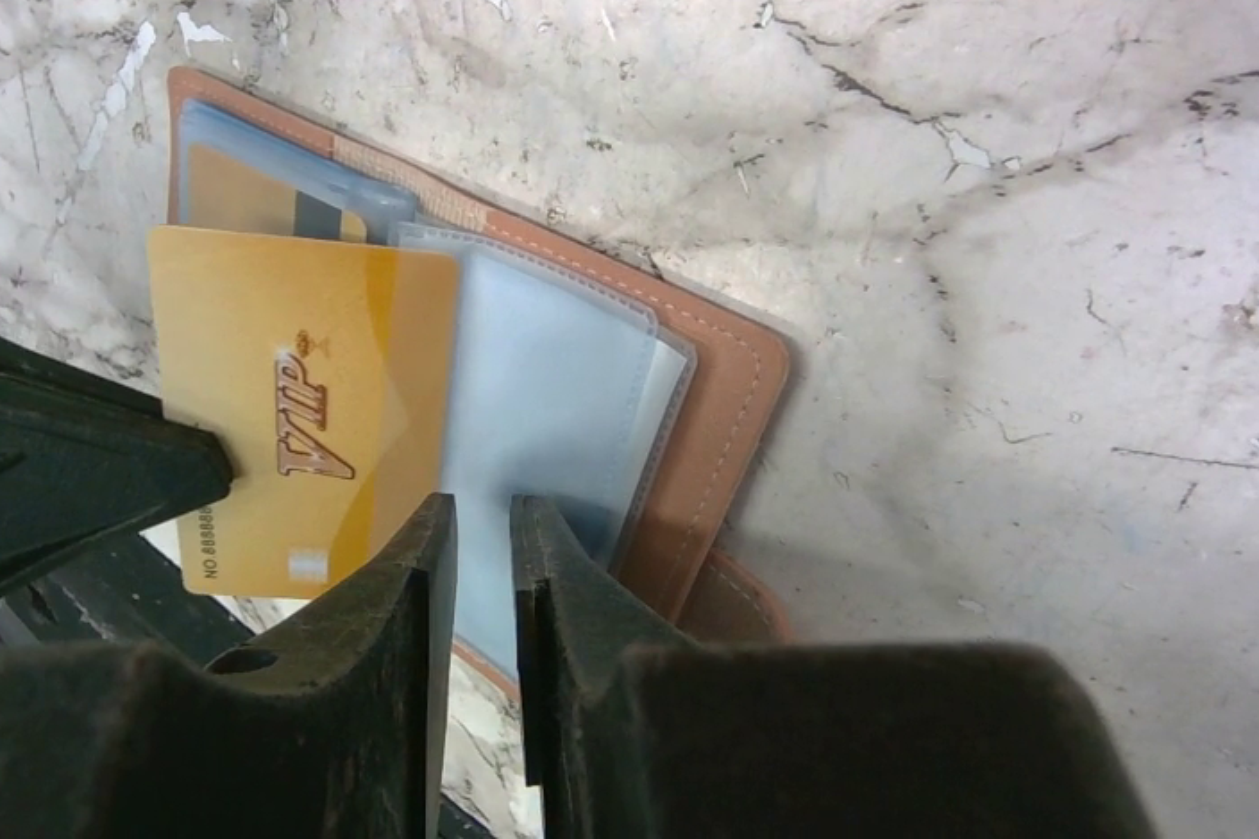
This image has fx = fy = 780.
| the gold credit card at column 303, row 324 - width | 5.4 cm |
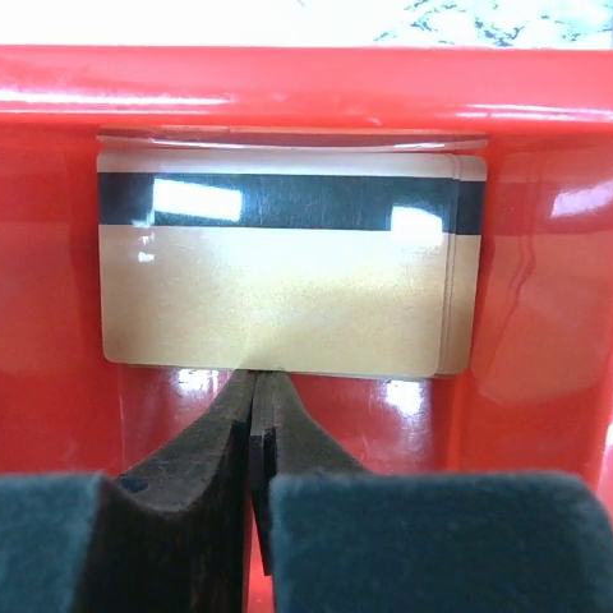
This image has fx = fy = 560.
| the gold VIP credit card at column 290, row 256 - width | 5.1 cm |
